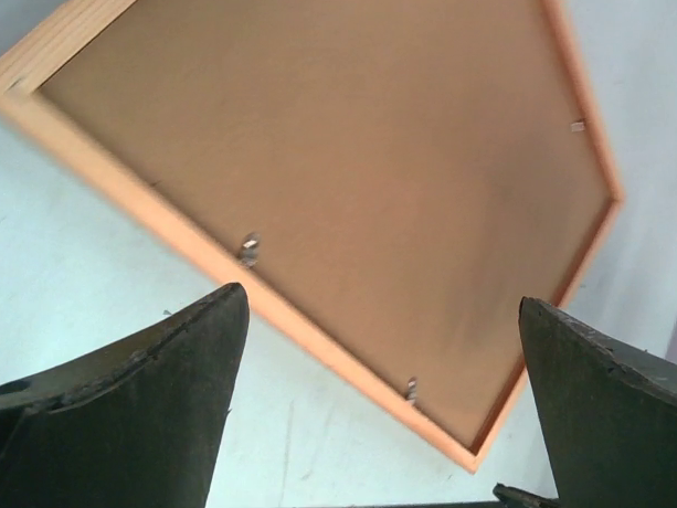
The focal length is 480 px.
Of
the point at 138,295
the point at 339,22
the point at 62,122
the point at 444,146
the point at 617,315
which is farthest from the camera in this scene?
the point at 617,315

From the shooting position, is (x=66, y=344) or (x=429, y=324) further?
(x=429, y=324)

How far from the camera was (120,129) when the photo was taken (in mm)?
220

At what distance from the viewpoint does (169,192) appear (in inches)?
9.35

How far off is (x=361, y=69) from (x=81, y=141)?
0.513ft

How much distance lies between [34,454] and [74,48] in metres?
0.19

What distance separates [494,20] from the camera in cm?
33.9

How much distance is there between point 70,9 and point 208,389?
17.2 centimetres

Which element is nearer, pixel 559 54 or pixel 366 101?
pixel 366 101

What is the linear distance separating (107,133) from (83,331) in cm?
9.1

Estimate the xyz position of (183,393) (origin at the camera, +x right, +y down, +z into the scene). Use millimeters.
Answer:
(-34, 31, 109)

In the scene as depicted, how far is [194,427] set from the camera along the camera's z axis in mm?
114

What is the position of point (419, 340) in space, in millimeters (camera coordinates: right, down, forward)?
(62, 66, 360)

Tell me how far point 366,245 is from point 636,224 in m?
0.43

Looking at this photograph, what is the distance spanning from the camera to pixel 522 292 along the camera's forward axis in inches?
16.93

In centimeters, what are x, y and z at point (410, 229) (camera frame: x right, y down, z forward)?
(5.1, -1.8, 33.0)

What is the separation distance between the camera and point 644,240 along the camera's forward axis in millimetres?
579

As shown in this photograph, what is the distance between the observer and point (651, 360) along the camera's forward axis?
0.286ft

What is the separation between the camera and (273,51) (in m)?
0.25

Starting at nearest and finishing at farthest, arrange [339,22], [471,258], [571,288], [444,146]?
1. [339,22]
2. [444,146]
3. [471,258]
4. [571,288]

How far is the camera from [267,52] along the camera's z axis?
9.88 inches

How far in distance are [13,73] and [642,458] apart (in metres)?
0.24

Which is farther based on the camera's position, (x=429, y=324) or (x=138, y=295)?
(x=429, y=324)
